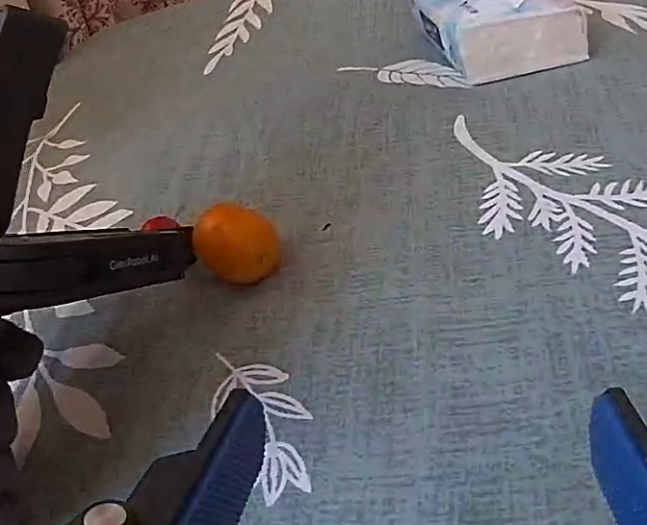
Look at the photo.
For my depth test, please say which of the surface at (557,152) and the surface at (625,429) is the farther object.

the surface at (557,152)

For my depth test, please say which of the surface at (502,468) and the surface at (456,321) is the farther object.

the surface at (456,321)

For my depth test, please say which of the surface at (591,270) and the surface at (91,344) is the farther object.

the surface at (91,344)

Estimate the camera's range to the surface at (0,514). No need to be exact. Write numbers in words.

nineteen centimetres

